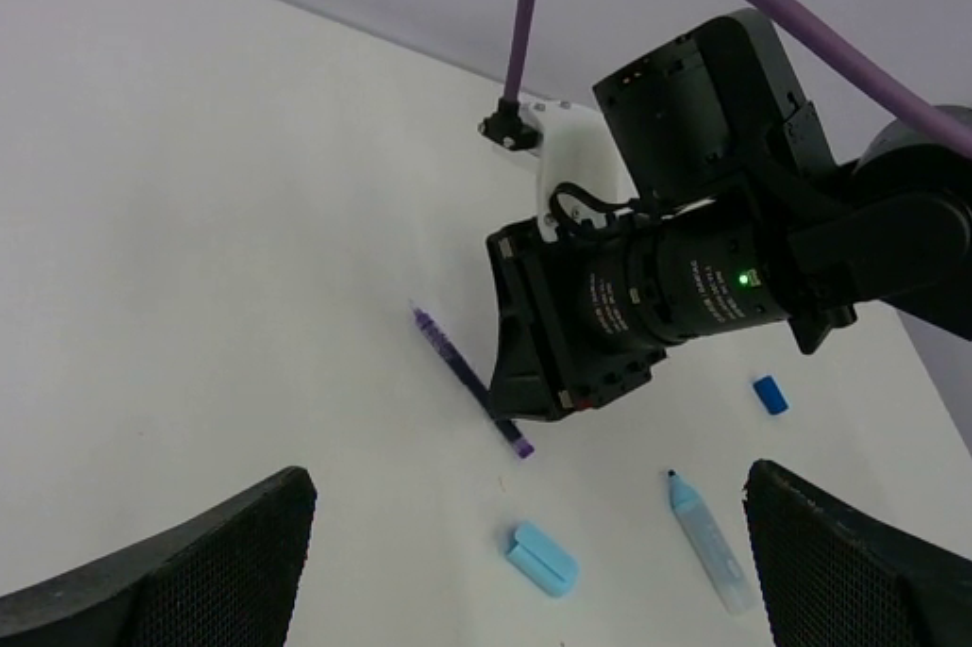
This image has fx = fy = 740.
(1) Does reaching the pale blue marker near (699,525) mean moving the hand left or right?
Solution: Right
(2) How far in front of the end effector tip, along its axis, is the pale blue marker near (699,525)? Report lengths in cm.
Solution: 16.0cm
